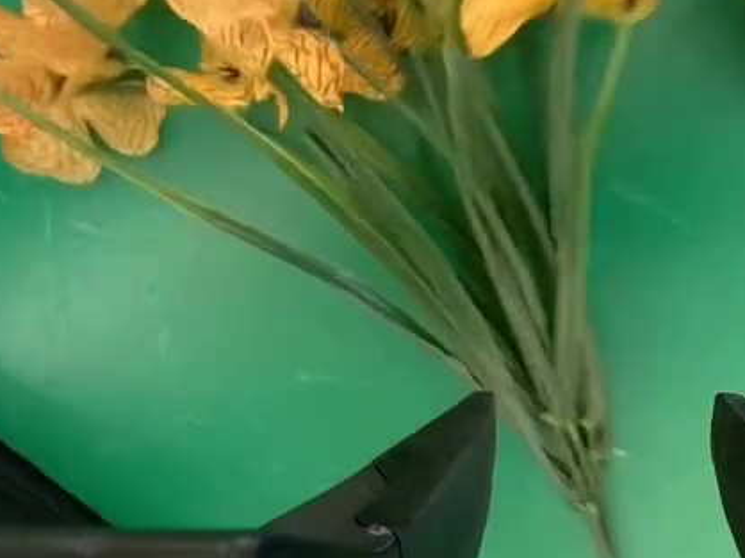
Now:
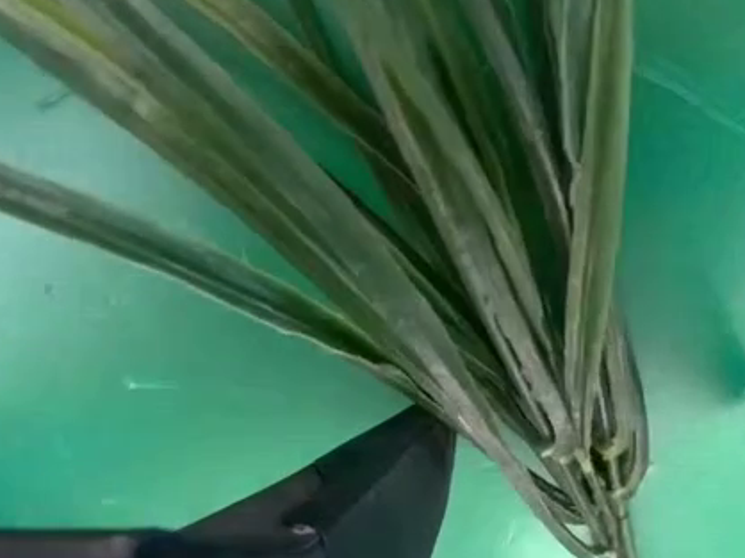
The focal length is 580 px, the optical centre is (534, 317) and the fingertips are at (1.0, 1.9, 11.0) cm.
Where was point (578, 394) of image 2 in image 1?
[570, 382]
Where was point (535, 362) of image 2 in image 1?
[539, 353]
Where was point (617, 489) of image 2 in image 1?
[594, 455]
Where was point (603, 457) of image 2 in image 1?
[584, 428]
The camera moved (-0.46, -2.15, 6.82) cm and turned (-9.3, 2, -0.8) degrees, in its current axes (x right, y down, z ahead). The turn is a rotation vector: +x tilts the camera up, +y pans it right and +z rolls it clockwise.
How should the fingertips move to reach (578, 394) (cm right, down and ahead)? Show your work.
In image 1: (570, 382)
Lens distortion: small
Without the rotation = (570, 382) rotated by (9.3, -2, 0.8) degrees = (549, 288)
Shift in y = 288 - 394 = -106 px
Pixels from centre = 288 - 317 = -29 px
Depth = (focal length · move down - pixels from centre · move ahead) / shift = (580 · (-2.15) - (-29) · 6.82) / (-106) = (-1247 - (-197.78)) / (-106) = -1049.22 / (-106) = 9.9 cm
Right of the camera = (x - centre x) · depth / focal length = (578 - 534) · 9.9 / 580 = 0.8 cm
Down from the camera = (y - centre y) · depth / focal length = (394 - 317) · 9.9 / 580 = 1.3 cm
Offset = (right, down, depth) - fingertips = (0.8, 1.3, 9.9) - (1.0, 1.9, 11.0) = (-0.2, -0.6, -1.1) cm
Between the fingers? yes
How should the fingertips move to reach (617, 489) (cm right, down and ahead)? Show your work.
In image 1: (594, 455)
Lens distortion: small
Without the rotation = (594, 455) rotated by (9.3, -2, 0.8) degrees = (571, 359)
Shift in y = 359 - 489 = -130 px
Pixels from centre = 359 - 317 = 42 px
Depth = (focal length · move down - pixels from centre · move ahead) / shift = (580 · (-2.15) - 42 · 6.82) / (-130) = (-1247 - 286.44) / (-130) = -1533.44 / (-130) = 11.8 cm
Right of the camera = (x - centre x) · depth / focal length = (617 - 534) · 11.8 / 580 = 1.7 cm
Down from the camera = (y - centre y) · depth / focal length = (489 - 317) · 11.8 / 580 = 3.5 cm
Offset = (right, down, depth) - fingertips = (1.7, 3.5, 11.8) - (1.0, 1.9, 11.0) = (0.7, 1.6, 0.8) cm
Between the fingers? no
